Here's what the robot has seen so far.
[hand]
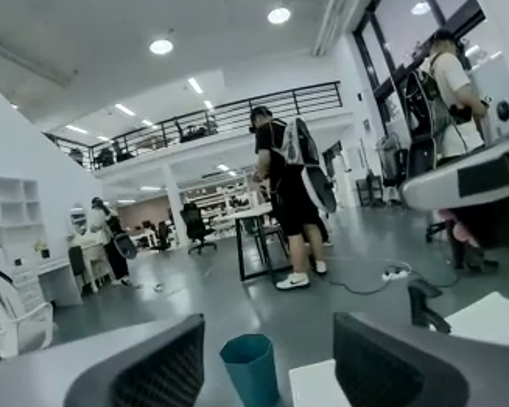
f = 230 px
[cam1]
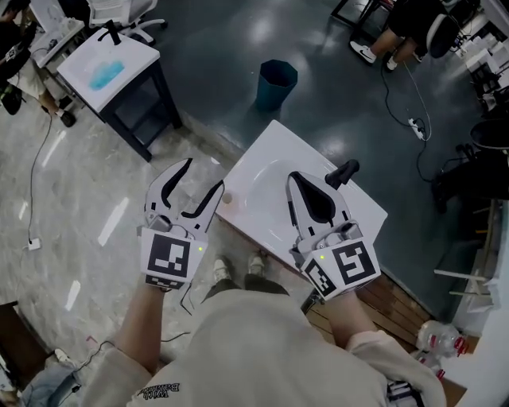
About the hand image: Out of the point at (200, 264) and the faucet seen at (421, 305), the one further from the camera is the point at (200, 264).
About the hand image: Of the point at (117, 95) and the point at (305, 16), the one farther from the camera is the point at (117, 95).
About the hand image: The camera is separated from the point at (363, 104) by 5.4 meters.
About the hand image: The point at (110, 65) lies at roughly 5.9 meters from the camera.
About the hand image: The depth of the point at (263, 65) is 6.6 meters.
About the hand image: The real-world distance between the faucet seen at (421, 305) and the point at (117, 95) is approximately 9.4 meters.
